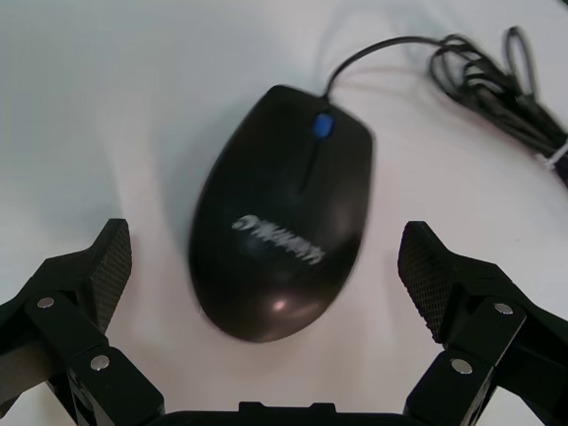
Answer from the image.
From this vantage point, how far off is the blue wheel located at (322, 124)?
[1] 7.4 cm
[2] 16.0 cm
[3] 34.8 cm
2
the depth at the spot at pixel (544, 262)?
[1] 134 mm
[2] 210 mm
2
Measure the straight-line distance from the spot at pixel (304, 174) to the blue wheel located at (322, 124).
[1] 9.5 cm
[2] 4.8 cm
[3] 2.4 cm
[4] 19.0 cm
3
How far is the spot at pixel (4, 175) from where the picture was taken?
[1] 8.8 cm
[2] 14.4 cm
2
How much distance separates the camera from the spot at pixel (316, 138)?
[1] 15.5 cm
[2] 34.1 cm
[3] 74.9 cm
1
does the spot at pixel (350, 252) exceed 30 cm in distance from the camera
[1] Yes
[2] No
2
